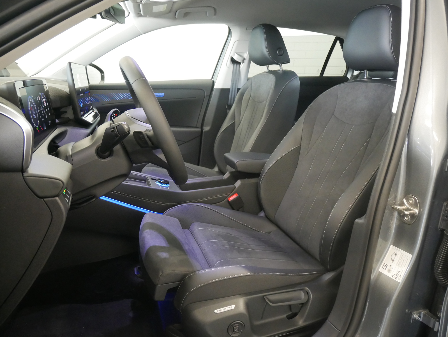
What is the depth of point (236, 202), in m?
1.291
